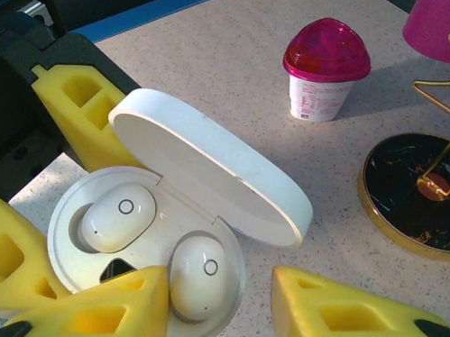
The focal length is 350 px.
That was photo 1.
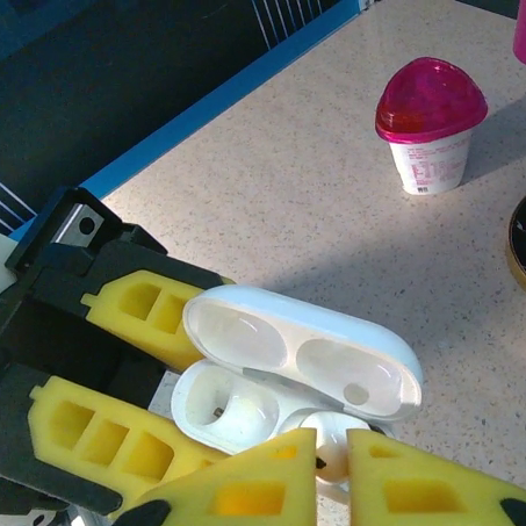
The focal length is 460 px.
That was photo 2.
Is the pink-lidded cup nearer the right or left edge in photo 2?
right
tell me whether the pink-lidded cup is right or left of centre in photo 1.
right
